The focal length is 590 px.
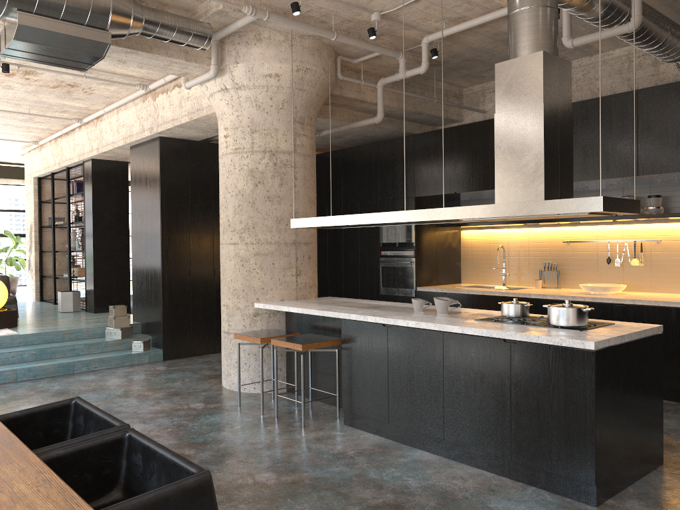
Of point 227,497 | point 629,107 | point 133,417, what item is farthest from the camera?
point 629,107

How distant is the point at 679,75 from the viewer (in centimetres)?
643

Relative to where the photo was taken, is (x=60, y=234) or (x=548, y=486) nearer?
(x=548, y=486)

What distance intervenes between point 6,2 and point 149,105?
12.1 ft

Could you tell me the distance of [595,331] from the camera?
3.73 metres

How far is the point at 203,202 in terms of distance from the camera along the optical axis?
8317 millimetres

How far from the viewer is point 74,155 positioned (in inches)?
399

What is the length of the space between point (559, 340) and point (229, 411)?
3.17 metres

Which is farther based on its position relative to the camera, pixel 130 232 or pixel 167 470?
pixel 130 232

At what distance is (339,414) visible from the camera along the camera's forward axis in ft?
17.0

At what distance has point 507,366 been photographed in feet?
12.4

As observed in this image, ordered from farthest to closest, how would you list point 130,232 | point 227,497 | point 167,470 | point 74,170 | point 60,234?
point 130,232 > point 60,234 > point 74,170 > point 227,497 > point 167,470

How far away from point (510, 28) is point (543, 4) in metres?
0.25

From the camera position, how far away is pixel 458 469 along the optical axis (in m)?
3.97

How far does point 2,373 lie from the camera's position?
21.8 feet

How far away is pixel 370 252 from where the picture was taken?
8629 millimetres

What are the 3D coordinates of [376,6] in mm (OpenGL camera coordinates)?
(352, 2367, -5621)

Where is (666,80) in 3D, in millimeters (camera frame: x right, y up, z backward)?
(3620, 1941, -6531)

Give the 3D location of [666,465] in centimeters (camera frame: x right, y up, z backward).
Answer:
(221, -143, -398)

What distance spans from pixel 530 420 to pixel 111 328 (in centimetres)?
606

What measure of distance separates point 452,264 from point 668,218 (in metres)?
2.97

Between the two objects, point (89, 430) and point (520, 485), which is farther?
point (520, 485)

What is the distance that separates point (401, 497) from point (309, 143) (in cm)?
395
